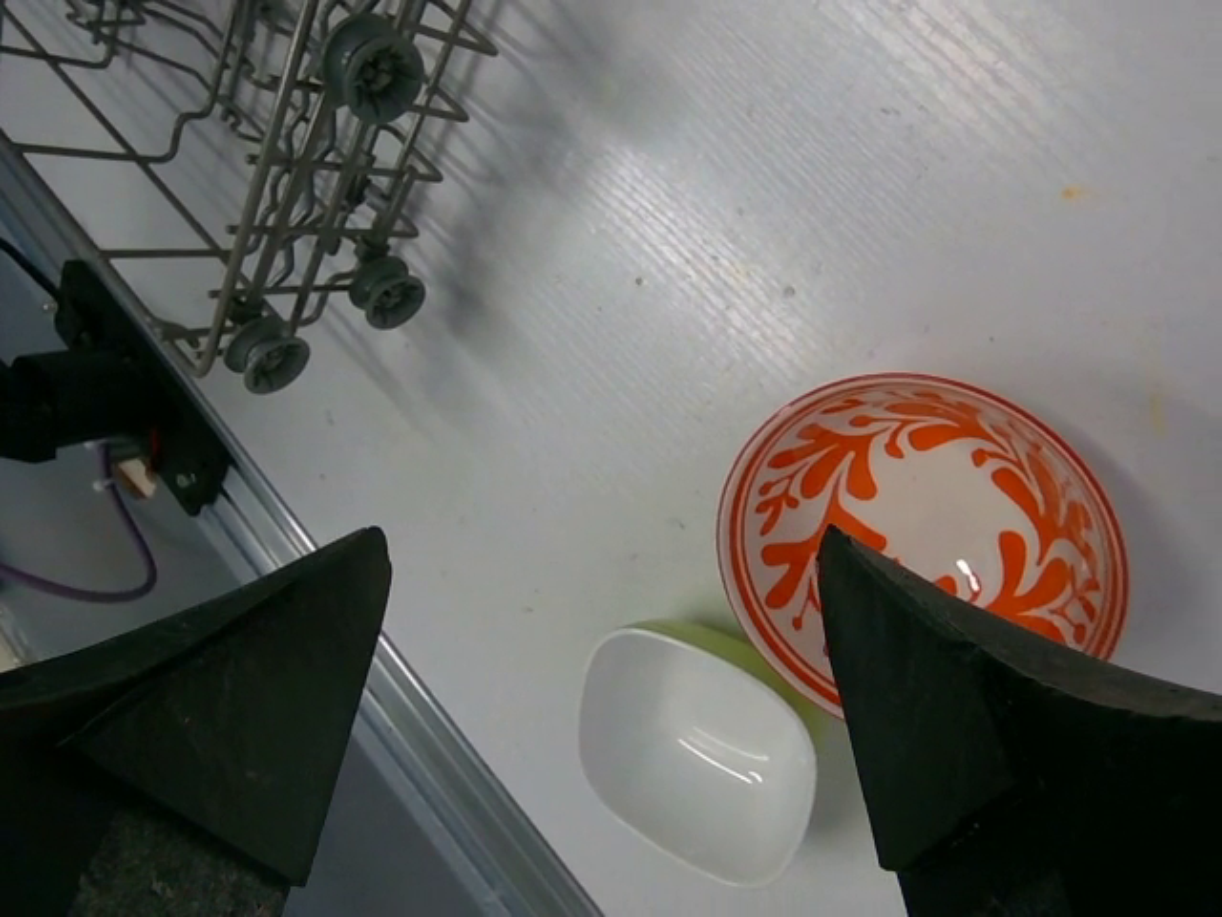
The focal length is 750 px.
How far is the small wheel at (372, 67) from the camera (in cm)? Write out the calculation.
Actual span ≈ 2.8 cm
Opposite edges: (341, 101), (402, 35)
Span in the image = √((402 − 341)² + (101 − 35)²) = 90 px
Depth = focal length × actual span ÷ span in the image = 750 × 2.8 ÷ 90 = 23.3 cm
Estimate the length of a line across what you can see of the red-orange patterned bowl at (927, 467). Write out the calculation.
Actual span ≈ 11.2 cm
Opposite edges: (721, 573), (1102, 491)
Span in the image = √((1102 − 721)² + (573 − 491)²) = 390 px
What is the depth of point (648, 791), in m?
0.333
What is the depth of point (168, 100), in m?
0.434
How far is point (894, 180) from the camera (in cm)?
24.5
